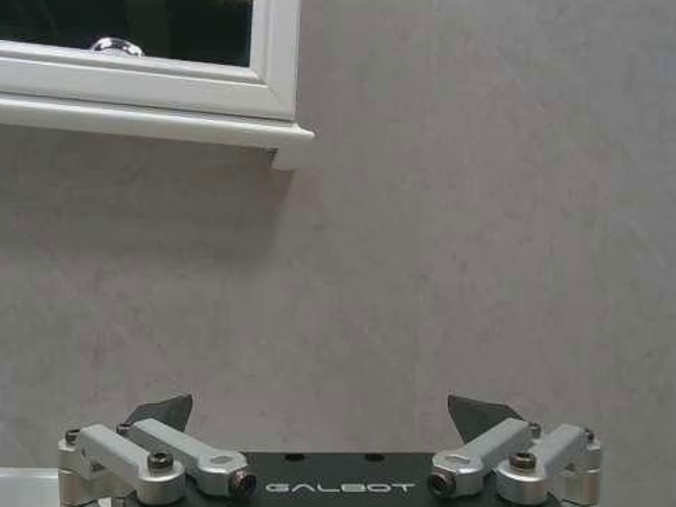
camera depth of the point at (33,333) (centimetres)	58.2
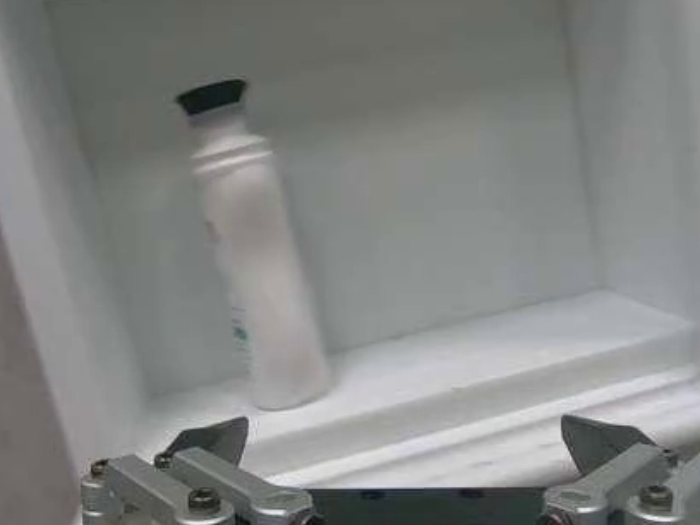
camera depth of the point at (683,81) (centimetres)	27.2
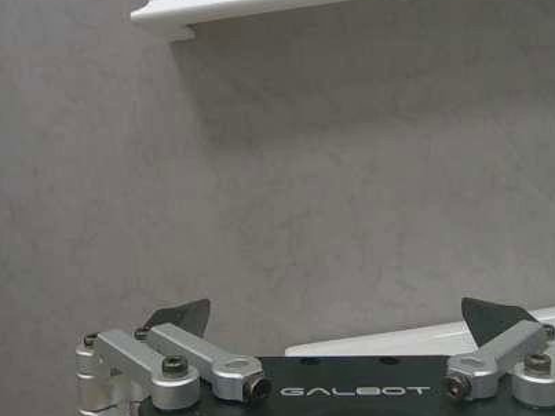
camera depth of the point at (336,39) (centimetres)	58.3
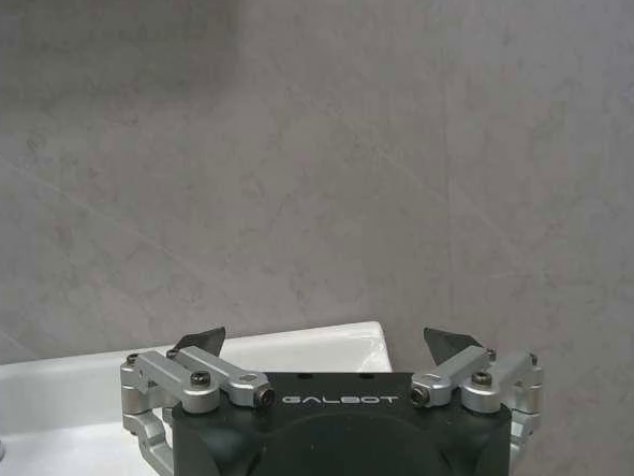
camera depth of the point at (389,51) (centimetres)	38.4
